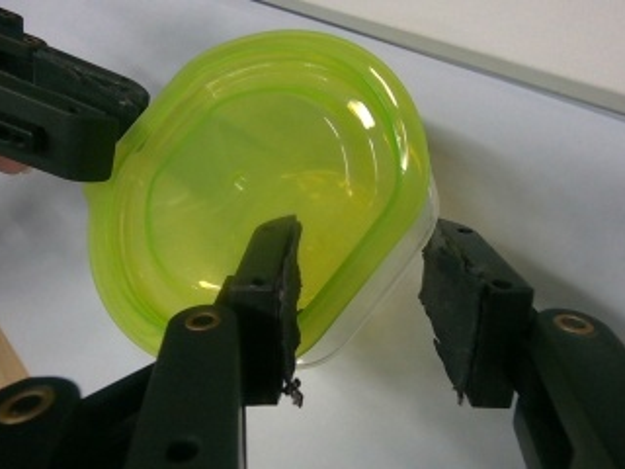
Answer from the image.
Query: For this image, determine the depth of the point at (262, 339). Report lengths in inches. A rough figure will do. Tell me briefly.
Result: The point at (262, 339) has a depth from the camera of 3 in.
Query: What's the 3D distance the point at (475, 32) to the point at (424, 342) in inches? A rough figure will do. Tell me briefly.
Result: The distance separating the point at (475, 32) and the point at (424, 342) is roughly 5 in.
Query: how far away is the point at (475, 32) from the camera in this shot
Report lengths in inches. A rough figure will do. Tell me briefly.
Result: Looking through the camera, the point at (475, 32) is about 7 in away.
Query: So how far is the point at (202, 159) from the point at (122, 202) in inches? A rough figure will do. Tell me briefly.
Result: Measured point to point, the point at (202, 159) and the point at (122, 202) are 1 in apart.
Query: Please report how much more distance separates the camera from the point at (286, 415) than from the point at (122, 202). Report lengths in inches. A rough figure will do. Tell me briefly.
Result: The range offset of the point at (286, 415) beyond the point at (122, 202) is 1 in.
